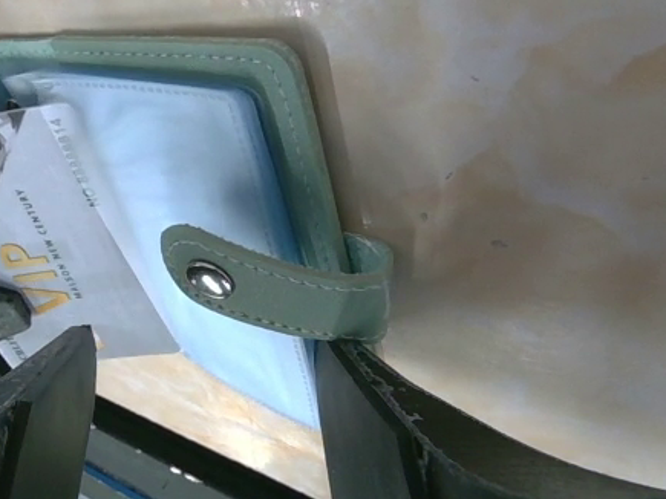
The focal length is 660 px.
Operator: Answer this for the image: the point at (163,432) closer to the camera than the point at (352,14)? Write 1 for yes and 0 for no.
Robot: 0
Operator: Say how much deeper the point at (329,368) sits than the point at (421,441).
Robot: 48 mm
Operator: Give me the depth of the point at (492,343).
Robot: 133 mm
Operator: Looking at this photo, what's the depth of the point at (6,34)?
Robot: 135 mm
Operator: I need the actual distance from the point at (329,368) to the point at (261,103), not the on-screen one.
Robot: 55 mm
